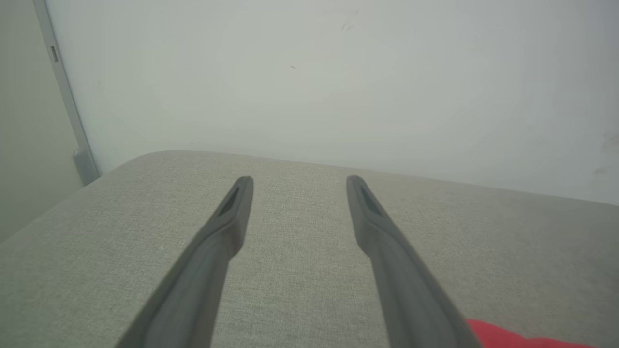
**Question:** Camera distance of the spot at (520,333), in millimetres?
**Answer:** 201 millimetres

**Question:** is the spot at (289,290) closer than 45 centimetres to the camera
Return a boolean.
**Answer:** true

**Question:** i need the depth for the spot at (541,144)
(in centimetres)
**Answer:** 57.4 centimetres

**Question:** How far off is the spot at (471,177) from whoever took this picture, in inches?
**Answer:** 25.0 inches

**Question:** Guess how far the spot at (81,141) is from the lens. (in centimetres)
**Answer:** 69.7 centimetres

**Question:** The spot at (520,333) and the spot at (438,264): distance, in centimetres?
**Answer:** 8.7 centimetres

